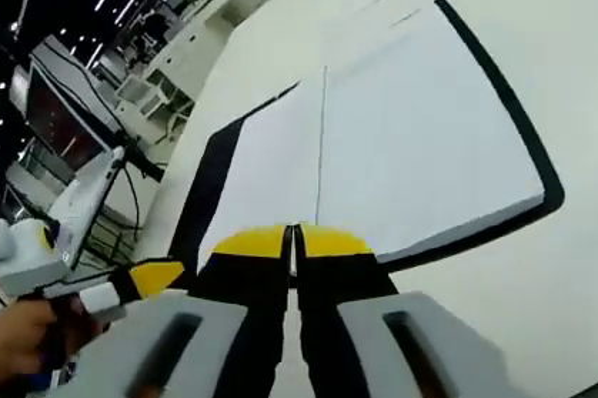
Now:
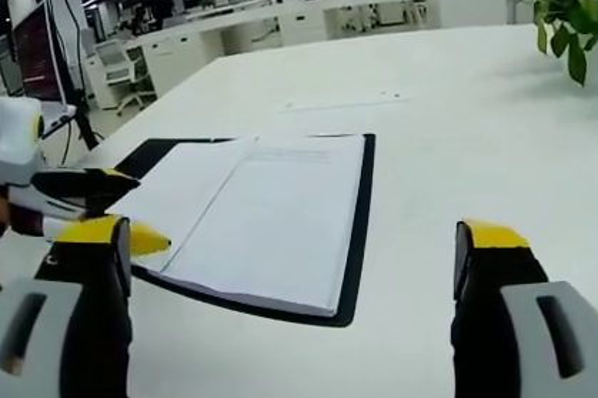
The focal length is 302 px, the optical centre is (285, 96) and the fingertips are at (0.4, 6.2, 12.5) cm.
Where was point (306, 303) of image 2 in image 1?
[510, 203]
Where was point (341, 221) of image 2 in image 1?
[479, 88]
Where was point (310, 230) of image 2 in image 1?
[454, 116]
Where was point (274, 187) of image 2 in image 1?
[380, 98]
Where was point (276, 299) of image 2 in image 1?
[474, 216]
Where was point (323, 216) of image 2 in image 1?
[455, 94]
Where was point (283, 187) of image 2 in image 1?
[389, 92]
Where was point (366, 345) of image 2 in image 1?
[596, 210]
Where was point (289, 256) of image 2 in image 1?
[452, 158]
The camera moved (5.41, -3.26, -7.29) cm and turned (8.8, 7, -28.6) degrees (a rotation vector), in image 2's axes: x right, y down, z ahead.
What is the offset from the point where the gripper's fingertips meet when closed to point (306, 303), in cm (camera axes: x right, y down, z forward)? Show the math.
In image 1: (510, 203)
Lens distortion: too large to triangulate
Estimated depth ≈ 21.4 cm
Right of the camera ≈ 1.7 cm
Down from the camera ≈ 17.7 cm
Offset = (right, down, depth) − fingertips = (1.7, 17.7, 21.4) − (0.4, 6.2, 12.5) = (1.3, 11.5, 8.9) cm
Would the fingertips close on that exact spot? no
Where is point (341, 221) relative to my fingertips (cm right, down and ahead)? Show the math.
In image 1: (479, 88)
Lens distortion: too large to triangulate
Estimated depth ≈ 30.1 cm
Right of the camera ≈ 6.0 cm
Down from the camera ≈ 13.5 cm
Offset = (right, down, depth) − fingertips = (6.0, 13.5, 30.1) − (0.4, 6.2, 12.5) = (5.6, 7.3, 17.6) cm
Would the fingertips close on that exact spot? no
